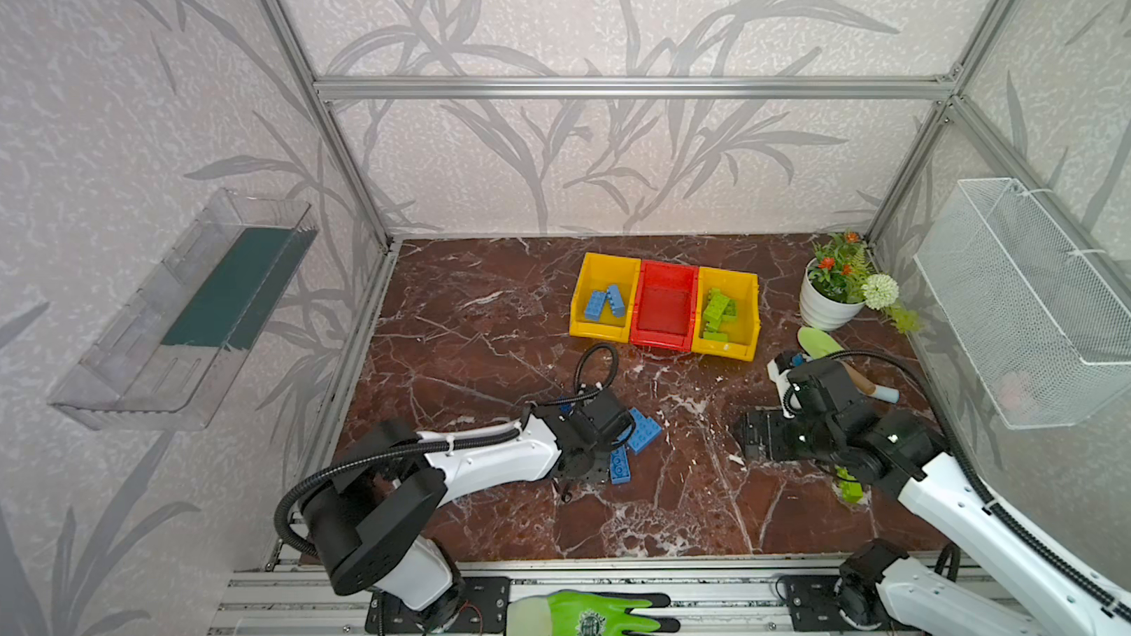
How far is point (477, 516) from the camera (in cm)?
83.2
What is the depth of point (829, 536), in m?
0.817
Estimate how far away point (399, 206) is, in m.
1.194
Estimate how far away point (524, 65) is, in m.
0.949
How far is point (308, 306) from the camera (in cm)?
98.4
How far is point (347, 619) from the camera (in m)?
0.744
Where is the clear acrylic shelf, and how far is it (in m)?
(161, 363), 0.648 m
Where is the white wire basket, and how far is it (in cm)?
(1034, 338), 79.7 cm
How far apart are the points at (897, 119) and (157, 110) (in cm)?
122.3
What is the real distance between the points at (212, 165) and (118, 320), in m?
0.260
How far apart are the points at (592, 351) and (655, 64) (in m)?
0.540
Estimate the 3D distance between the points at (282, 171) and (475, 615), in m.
0.794
